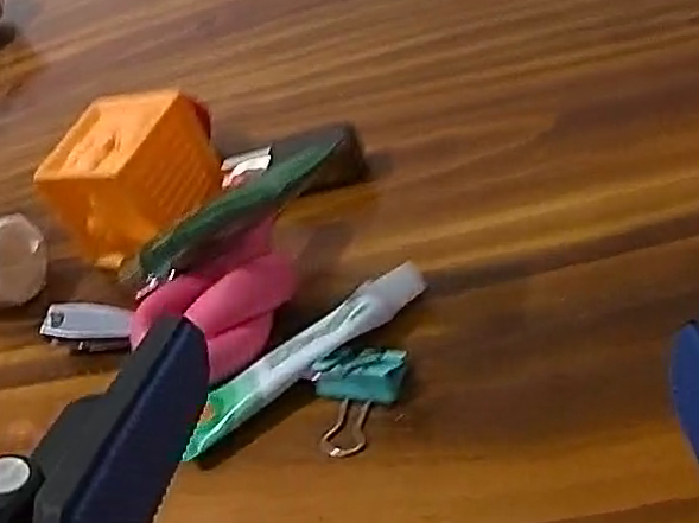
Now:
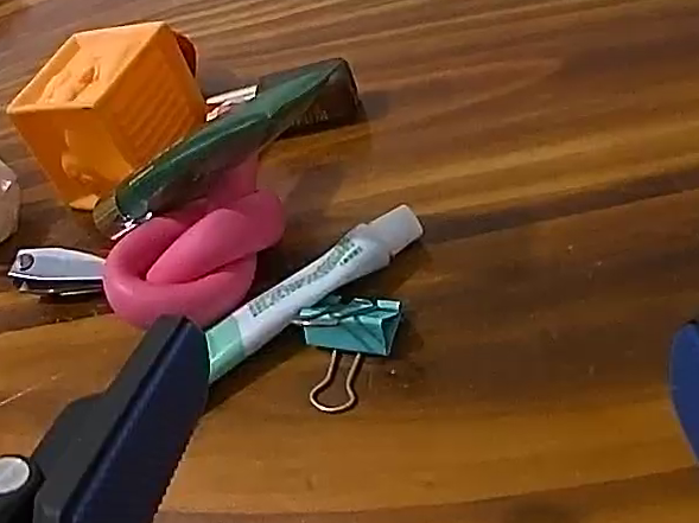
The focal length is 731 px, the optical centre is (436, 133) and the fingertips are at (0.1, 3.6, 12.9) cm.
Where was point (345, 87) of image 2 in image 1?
[352, 153]
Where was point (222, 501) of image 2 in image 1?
out of view
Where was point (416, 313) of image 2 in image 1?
[419, 363]
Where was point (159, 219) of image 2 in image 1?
[181, 278]
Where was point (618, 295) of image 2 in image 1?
[606, 343]
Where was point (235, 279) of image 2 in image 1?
[252, 334]
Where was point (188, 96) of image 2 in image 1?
[204, 161]
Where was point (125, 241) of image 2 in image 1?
[149, 299]
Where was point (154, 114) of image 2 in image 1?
[173, 179]
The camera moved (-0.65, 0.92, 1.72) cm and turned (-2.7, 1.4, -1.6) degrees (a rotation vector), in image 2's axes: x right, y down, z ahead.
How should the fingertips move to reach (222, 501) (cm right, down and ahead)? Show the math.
Match in image 1: out of view, so can't triangulate
Estimated depth ≈ 17.0 cm
Right of the camera ≈ -5.7 cm
Down from the camera ≈ 9.7 cm
Offset = (right, down, depth) − fingertips = (-5.7, 9.7, 17.0) − (0.1, 3.6, 12.9) = (-5.8, 6.1, 4.1) cm
Between the fingers? no
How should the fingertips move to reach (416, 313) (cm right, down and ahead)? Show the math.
Match in image 1: (419, 363)
Lens distortion: small
Without the rotation = (419, 363) rotated by (2.7, -1.4, 1.6) degrees = (396, 325)
Shift in x = 396 − 416 = -20 px
Pixels from centre = 396 − 436 = -40 px
Depth = (focal length × move right − pixels from centre × move ahead) ÷ shift = (731 × (-0.65) − (-40) × 1.72) ÷ (-20) = (-475.15 − (-68.8)) ÷ (-20) = -406.35 ÷ (-20) = 20.3 cm
Right of the camera = (x − centre x) × depth ÷ focal length = (416 − 436) × 20.3 ÷ 731 = -0.6 cm
Down from the camera = (y − centre y) × depth ÷ focal length = (313 − 133) × 20.3 ÷ 731 = 5.0 cm
Offset = (right, down, depth) − fingertips = (-0.6, 5.0, 20.3) − (0.1, 3.6, 12.9) = (-0.7, 1.4, 7.4) cm
Between the fingers? no
